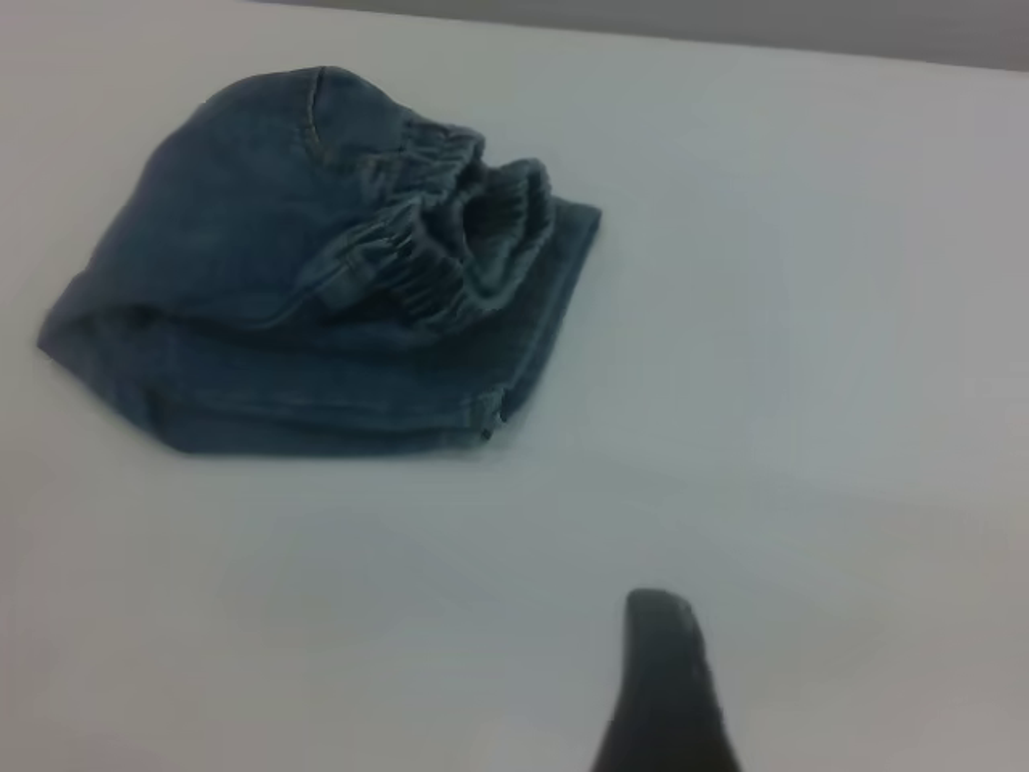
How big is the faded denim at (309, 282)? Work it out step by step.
Physical size ≈ 25.8 cm
Edges: (131, 198), (533, 387)
Size in the image = √((533 - 131)² + (387 - 198)²) = 444 px
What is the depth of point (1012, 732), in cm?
43.5
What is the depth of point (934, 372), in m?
0.55
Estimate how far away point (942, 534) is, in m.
0.49
